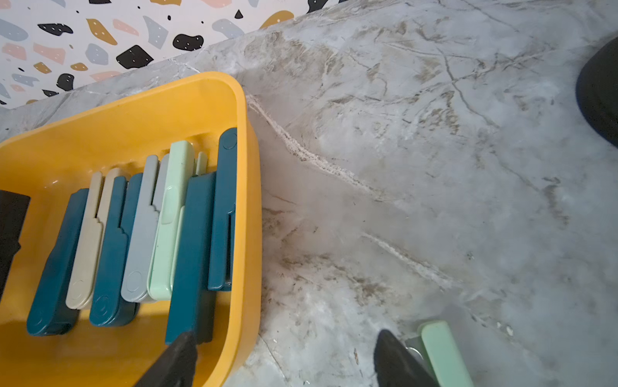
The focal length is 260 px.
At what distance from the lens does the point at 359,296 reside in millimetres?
203

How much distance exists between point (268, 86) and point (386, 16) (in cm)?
15.1

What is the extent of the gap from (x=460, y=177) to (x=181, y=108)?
260 mm

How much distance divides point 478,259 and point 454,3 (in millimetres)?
248

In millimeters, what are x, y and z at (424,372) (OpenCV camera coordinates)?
(32, 47, 76)

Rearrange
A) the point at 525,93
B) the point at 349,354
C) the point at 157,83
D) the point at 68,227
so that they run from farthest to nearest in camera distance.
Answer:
the point at 157,83 → the point at 68,227 → the point at 525,93 → the point at 349,354

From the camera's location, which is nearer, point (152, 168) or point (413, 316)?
point (413, 316)

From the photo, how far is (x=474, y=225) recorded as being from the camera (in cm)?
20.5

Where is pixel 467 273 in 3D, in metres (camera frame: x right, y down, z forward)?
(0.111, 0.053, 0.195)

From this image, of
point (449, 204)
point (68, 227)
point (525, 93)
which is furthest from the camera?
point (68, 227)

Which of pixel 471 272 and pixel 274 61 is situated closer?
pixel 471 272

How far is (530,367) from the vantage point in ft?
0.556

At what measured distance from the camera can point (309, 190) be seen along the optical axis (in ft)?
0.804

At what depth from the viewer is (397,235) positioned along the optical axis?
0.214 metres

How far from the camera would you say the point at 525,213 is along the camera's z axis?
20.1 centimetres

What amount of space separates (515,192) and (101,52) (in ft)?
1.805

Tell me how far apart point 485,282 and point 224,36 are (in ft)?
1.359

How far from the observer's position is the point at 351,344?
0.192m

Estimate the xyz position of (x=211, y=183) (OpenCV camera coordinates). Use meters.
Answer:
(-0.091, -0.009, 0.231)

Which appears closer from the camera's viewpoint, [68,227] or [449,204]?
[449,204]

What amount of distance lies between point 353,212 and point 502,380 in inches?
5.34

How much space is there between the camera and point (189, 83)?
0.230 meters

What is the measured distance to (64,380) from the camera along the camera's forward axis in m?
0.192
